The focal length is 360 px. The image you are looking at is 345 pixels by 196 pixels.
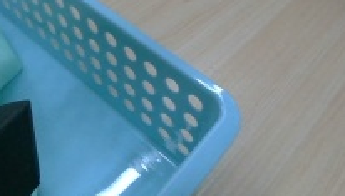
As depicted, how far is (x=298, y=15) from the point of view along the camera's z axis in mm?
327

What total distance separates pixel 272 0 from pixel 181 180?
247mm

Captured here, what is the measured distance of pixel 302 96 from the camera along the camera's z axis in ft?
0.902

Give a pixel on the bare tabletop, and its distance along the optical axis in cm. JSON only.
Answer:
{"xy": [287, 29], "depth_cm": 31.6}

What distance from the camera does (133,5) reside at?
320mm

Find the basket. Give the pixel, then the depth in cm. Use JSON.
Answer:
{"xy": [94, 44], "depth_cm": 21.9}

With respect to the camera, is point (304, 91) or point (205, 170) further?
point (304, 91)

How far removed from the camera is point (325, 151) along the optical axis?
0.816ft

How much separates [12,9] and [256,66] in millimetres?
195

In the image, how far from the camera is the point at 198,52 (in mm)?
293

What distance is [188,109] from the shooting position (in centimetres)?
18.9

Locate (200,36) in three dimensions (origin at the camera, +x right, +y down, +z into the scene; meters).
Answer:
(0.023, -0.052, 0.304)

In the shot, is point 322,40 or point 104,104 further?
point 322,40

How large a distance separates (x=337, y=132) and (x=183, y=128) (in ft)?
0.407

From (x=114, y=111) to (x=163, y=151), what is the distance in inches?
1.78

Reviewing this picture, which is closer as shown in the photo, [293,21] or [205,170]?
[205,170]

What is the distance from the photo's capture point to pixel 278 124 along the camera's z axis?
0.258m

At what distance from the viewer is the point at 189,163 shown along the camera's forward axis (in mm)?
147

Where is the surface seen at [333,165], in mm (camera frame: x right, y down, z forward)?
(108, 45, 243)
